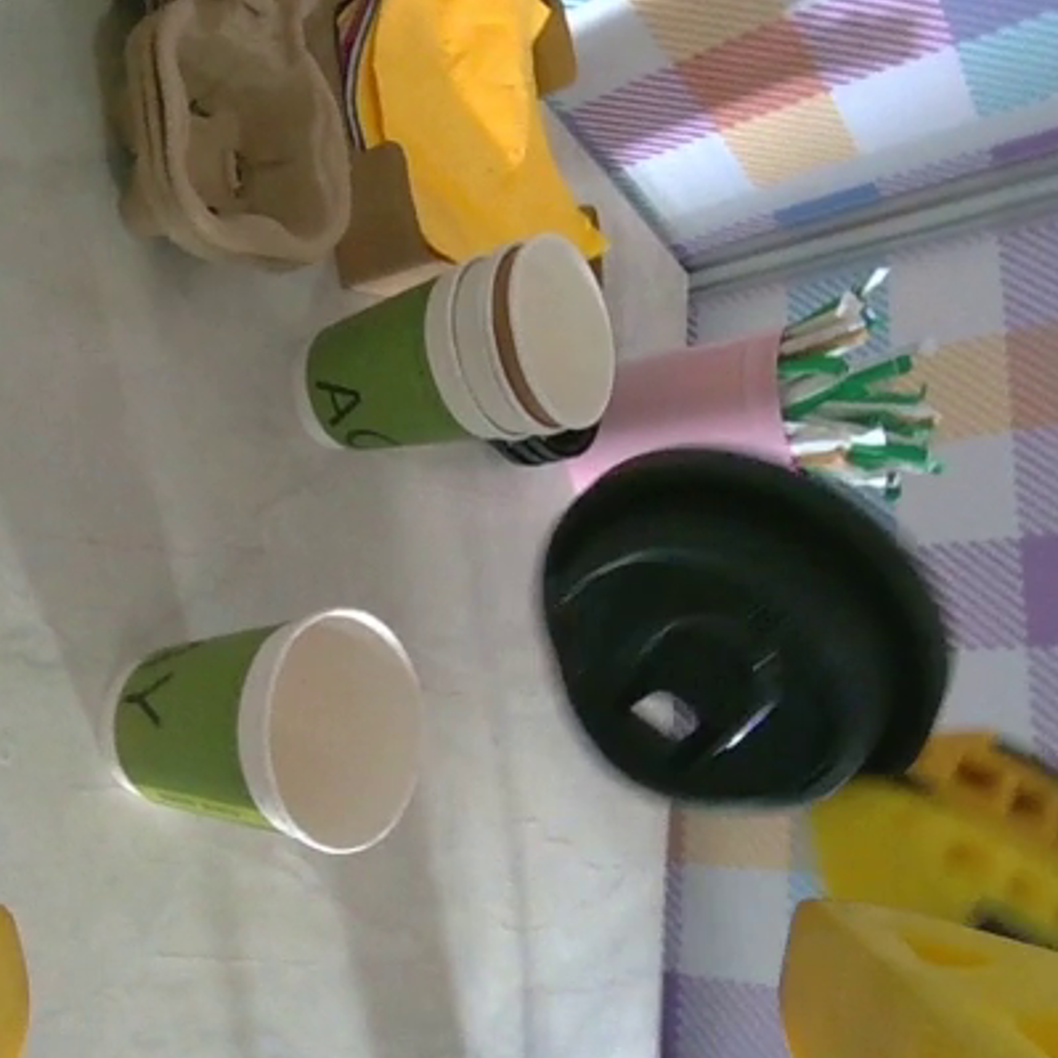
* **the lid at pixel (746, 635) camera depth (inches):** 7.7
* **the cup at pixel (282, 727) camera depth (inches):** 14.1
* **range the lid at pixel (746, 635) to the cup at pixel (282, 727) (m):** 0.198
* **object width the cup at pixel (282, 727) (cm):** 6.8
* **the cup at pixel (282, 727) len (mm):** 125
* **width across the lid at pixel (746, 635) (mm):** 68
